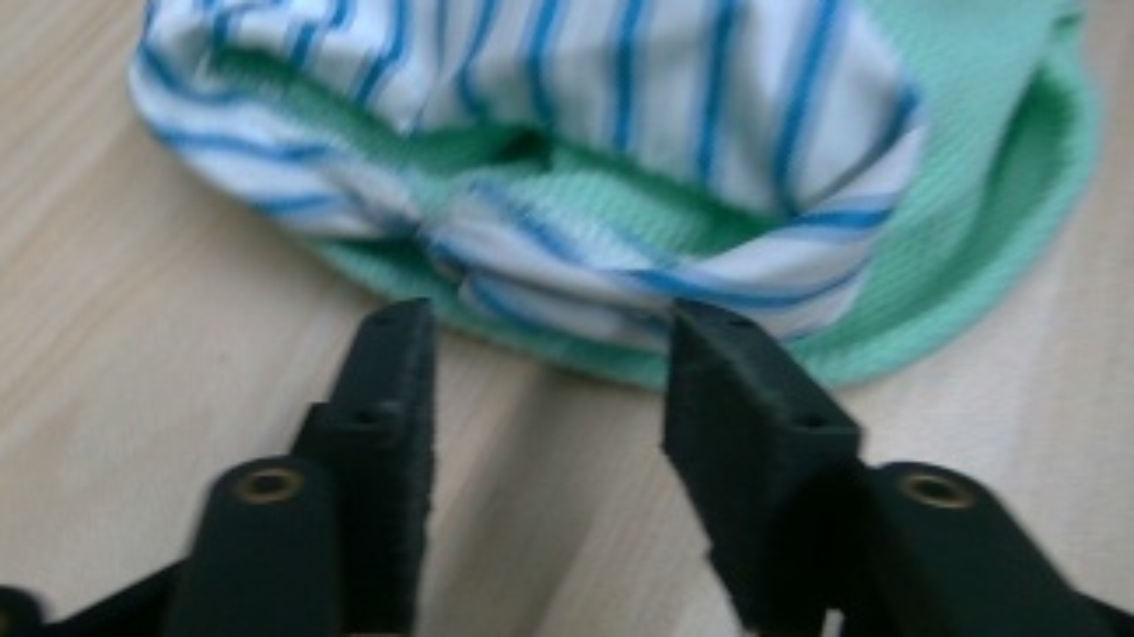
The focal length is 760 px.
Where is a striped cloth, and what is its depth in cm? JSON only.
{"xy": [631, 26], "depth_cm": 11.3}
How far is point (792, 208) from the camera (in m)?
0.117
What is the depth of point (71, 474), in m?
0.135
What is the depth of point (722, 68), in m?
0.111
